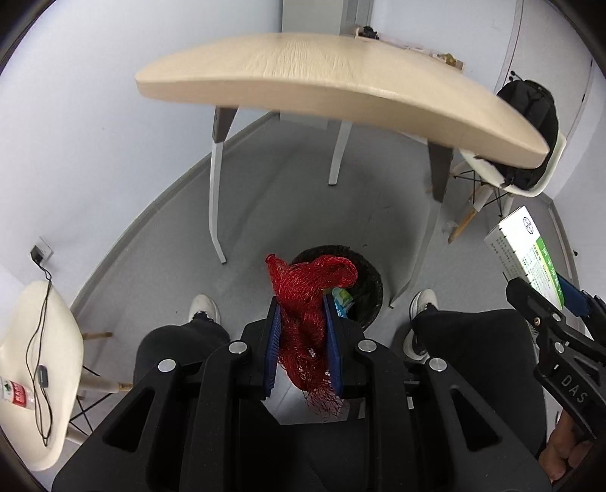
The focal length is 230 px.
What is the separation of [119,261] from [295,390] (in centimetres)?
93.8

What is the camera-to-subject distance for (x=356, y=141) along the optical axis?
143.8cm

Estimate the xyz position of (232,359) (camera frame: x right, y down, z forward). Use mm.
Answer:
(-23, 37, 70)

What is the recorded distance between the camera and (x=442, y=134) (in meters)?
0.12

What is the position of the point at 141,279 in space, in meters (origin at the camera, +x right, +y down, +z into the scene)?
(-0.669, 0.127, 0.809)

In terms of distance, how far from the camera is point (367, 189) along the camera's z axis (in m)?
1.15

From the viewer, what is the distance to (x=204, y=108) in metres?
0.97

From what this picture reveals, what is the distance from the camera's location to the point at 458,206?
1.16m

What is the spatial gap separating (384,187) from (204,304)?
1041 mm

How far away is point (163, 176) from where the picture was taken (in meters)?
0.96

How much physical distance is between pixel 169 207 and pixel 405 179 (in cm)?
131.2

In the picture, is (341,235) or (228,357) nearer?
(228,357)

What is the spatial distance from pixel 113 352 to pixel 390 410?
101.6 centimetres

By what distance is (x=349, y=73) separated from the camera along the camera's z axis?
0.13 m

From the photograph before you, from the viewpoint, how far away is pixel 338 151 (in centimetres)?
96.4

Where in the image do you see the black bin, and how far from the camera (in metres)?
(365, 282), 0.626 metres

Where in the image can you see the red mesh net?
(309, 302)

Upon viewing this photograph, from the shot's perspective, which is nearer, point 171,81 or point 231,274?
point 171,81

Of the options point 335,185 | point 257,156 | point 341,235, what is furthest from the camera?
point 257,156
